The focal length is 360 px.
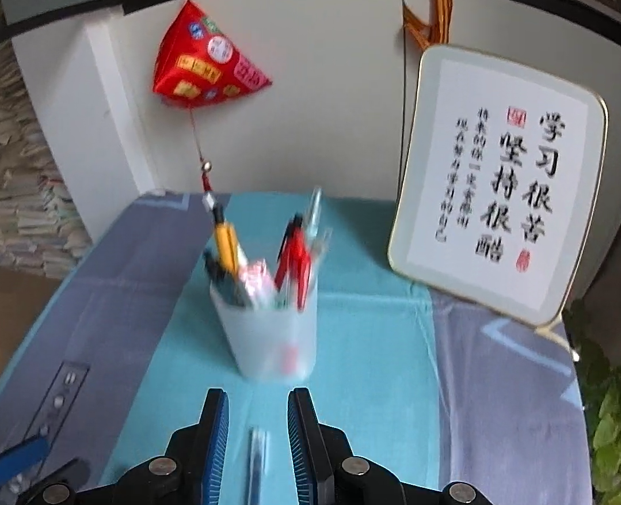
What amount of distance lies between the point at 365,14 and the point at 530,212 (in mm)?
407

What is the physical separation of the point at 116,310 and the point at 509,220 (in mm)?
406

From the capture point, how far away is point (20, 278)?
1178 mm

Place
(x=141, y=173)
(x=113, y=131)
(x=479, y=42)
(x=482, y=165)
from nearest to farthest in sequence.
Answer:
(x=482, y=165) < (x=479, y=42) < (x=113, y=131) < (x=141, y=173)

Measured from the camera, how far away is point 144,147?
70.5 cm

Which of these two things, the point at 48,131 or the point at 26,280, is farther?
the point at 26,280

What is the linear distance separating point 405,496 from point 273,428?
195 millimetres

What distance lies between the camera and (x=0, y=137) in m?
0.75

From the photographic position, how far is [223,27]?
51.8 cm

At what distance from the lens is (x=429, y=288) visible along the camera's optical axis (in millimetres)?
348

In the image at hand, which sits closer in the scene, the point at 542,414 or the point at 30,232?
the point at 542,414

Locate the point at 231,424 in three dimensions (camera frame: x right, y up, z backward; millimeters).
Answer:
(-58, -130, -242)

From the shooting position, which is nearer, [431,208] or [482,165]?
[482,165]

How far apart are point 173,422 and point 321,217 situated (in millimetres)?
295

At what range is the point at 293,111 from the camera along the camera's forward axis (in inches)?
24.15

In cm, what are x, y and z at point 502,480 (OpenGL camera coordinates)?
(15.3, -15.9, -19.7)

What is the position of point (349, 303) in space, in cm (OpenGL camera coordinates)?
(3.8, -4.7, -33.5)

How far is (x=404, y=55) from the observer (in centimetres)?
51.3

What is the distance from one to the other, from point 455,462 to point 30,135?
1.15 m

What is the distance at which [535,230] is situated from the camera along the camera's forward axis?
0.944ft

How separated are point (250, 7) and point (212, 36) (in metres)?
0.09

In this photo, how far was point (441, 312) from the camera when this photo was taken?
322 mm

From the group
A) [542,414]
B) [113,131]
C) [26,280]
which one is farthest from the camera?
[26,280]
